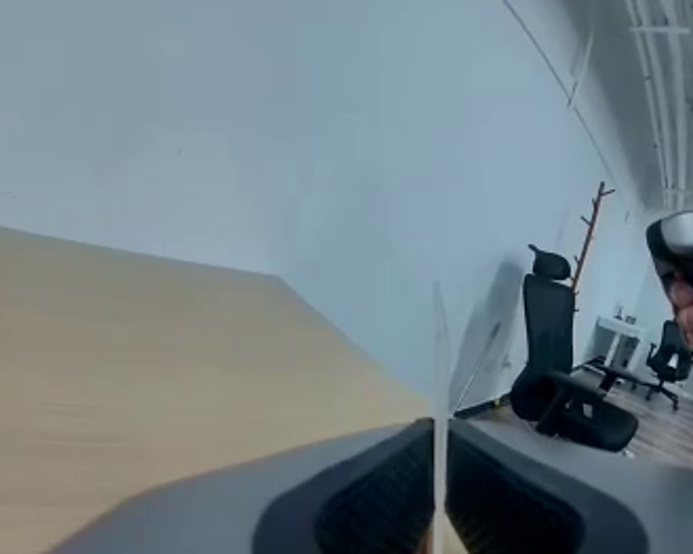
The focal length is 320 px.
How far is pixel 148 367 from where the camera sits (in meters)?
0.357

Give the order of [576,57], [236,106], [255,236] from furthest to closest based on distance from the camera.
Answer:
1. [576,57]
2. [255,236]
3. [236,106]

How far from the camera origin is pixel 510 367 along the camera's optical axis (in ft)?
6.316

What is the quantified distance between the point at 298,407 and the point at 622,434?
1.342m

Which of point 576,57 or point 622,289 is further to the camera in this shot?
point 622,289

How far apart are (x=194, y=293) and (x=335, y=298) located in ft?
1.662

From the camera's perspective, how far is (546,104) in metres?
1.321

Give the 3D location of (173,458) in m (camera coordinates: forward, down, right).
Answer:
(0.248, 0.150, -0.151)

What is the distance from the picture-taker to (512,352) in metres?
1.873

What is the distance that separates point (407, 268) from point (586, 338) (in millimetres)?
3205

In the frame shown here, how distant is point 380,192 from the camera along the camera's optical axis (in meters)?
1.011

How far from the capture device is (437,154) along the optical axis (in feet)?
3.533

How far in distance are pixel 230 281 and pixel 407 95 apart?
0.774 meters

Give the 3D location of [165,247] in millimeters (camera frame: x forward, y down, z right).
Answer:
(756, -66, -437)

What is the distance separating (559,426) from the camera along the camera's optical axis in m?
1.061

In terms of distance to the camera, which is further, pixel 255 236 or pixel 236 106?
pixel 255 236

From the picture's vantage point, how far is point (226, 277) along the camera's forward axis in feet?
2.553

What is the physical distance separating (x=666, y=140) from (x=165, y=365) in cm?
370.6

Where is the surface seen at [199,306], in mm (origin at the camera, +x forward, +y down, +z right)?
(566, 52, -261)

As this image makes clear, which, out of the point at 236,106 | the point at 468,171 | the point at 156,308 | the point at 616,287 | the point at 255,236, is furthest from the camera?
the point at 616,287

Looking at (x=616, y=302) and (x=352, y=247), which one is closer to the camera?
(x=352, y=247)

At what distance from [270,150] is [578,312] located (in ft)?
9.853

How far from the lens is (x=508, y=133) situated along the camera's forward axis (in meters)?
1.239
